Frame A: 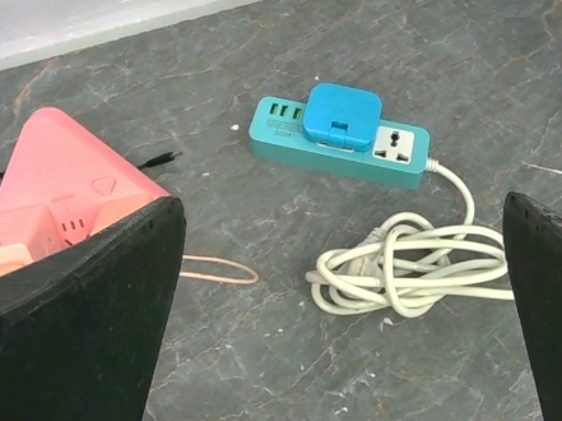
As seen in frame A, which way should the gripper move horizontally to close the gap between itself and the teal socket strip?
Right.
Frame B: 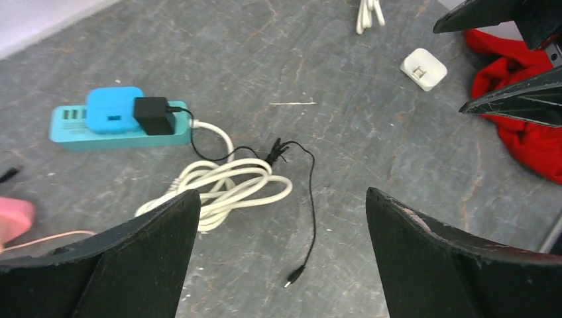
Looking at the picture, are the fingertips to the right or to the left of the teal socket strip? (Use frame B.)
Right.
